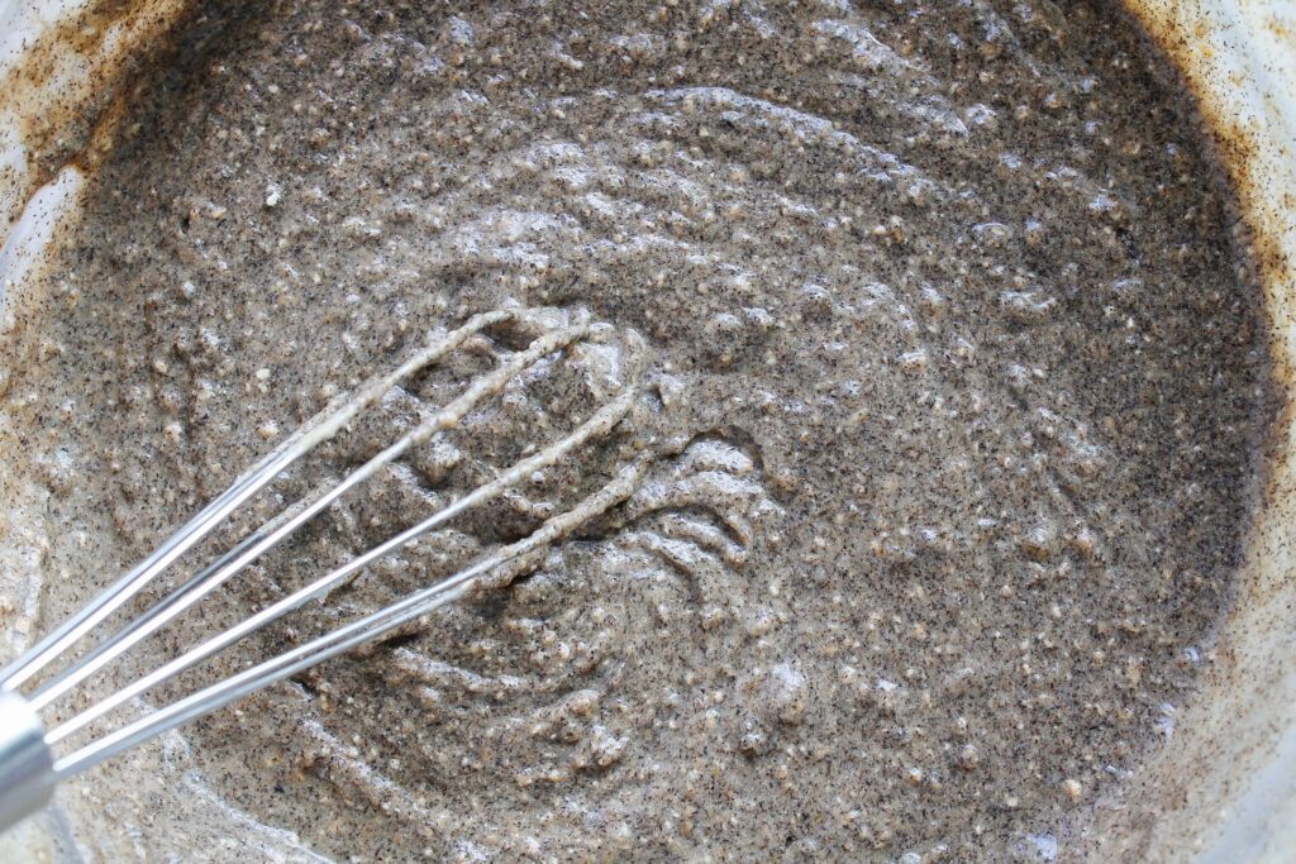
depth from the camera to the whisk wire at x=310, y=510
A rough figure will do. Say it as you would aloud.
Thirty-six centimetres.
